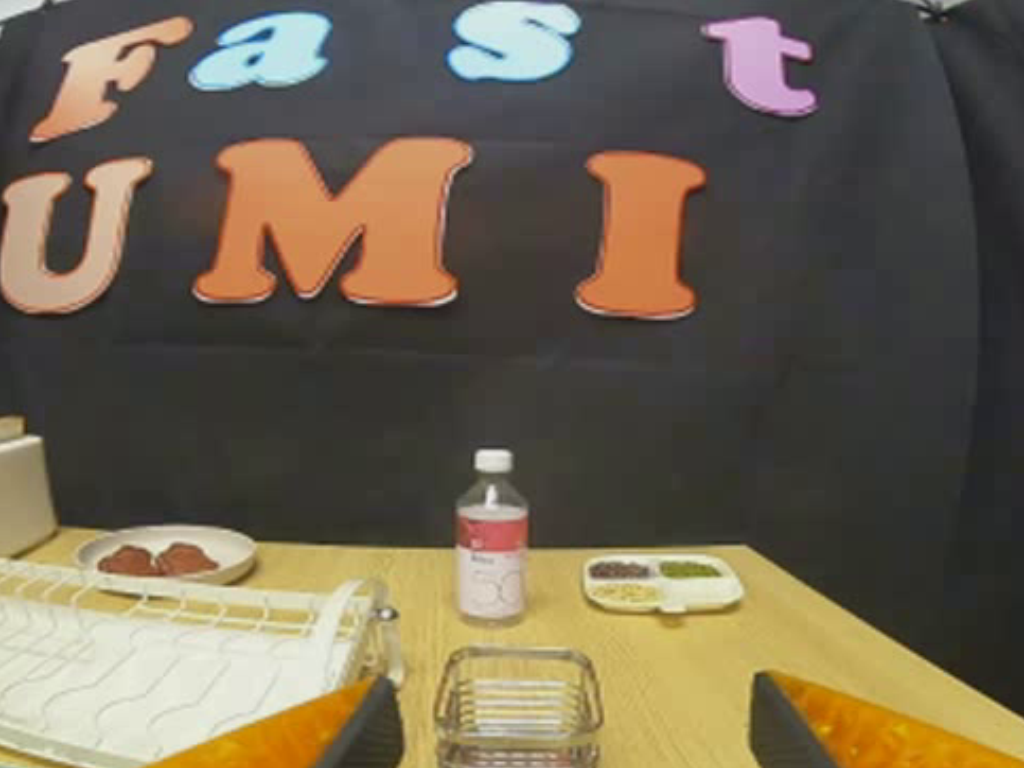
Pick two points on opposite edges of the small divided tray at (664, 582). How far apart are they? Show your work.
Actual size ≈ 16.6 cm
Edge pixels: (581, 584), (743, 584)
Size in pixels = 743 - 581 = 162 px
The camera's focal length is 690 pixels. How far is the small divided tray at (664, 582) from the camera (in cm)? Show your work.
Distance from the camera = focal length × actual size / size in pixels = 690 × 16.6 / 162 = 70.7 cm
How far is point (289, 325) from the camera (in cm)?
81.4
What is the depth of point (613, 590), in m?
0.66
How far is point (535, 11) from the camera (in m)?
0.79
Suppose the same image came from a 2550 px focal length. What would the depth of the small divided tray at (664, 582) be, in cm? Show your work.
Distance from the camera = focal length × actual size / size in pixels = 2550 × 16.6 / 162 = 261.3 cm
